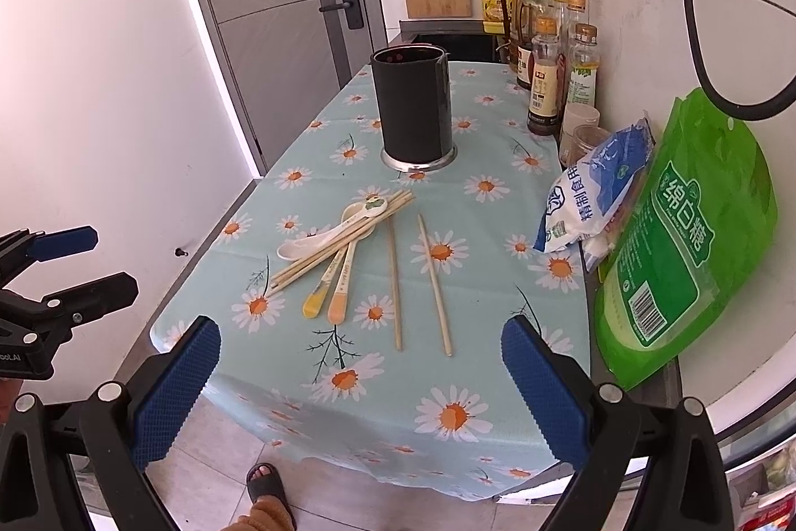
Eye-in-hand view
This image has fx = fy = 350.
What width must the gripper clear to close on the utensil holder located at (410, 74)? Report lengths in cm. About 9.9 centimetres across.
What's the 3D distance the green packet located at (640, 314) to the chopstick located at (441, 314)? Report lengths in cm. I get 18.5 centimetres.
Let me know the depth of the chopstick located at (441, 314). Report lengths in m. The chopstick located at (441, 314) sits about 0.316 metres away.
